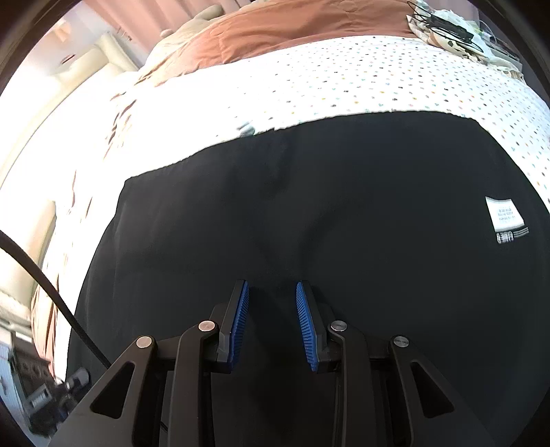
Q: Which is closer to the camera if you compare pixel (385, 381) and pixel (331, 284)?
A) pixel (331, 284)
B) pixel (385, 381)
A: B) pixel (385, 381)
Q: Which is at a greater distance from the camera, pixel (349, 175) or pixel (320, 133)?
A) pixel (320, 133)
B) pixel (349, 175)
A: A) pixel (320, 133)
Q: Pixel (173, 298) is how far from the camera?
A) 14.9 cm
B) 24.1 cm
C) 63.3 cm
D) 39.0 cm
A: A) 14.9 cm
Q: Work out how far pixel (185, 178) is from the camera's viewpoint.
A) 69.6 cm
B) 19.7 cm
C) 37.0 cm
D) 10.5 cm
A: B) 19.7 cm
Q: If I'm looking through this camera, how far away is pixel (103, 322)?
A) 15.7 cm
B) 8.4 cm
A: A) 15.7 cm
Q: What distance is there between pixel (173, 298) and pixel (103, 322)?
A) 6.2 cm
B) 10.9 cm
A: B) 10.9 cm
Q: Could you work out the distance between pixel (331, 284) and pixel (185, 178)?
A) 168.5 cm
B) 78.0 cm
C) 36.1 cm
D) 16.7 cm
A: D) 16.7 cm
